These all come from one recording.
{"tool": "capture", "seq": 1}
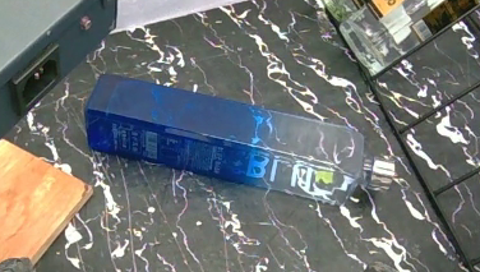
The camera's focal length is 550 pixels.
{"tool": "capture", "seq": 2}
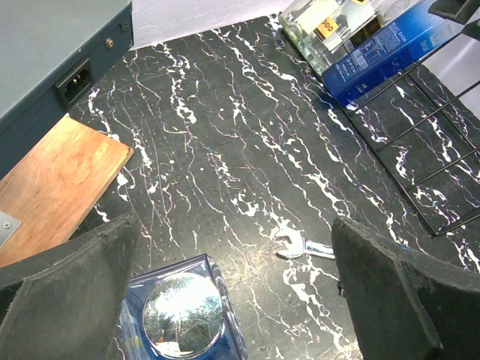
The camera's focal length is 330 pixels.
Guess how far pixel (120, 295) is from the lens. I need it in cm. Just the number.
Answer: 12.6
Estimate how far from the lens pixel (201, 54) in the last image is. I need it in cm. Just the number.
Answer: 63.2
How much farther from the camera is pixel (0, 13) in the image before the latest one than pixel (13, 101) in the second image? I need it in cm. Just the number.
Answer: 7.0
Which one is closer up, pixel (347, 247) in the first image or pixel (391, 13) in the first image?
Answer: pixel (347, 247) in the first image
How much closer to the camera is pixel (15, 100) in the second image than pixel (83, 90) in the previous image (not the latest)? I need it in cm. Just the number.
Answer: 45.0
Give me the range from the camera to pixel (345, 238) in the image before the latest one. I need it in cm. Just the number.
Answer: 55.1
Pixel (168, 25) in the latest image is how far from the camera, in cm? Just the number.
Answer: 61.9
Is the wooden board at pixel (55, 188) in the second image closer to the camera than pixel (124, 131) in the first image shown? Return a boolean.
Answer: true
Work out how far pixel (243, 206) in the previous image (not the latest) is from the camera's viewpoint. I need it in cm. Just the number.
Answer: 55.9
